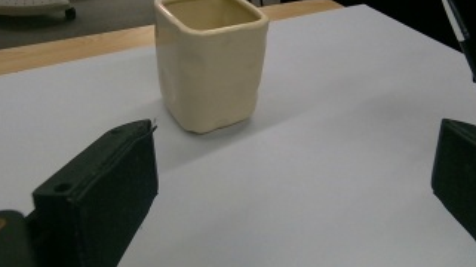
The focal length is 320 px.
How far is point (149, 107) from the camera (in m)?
0.327
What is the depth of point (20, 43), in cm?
145.7
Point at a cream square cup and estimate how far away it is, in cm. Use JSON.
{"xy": [227, 74], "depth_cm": 26.8}
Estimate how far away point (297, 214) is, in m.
0.252
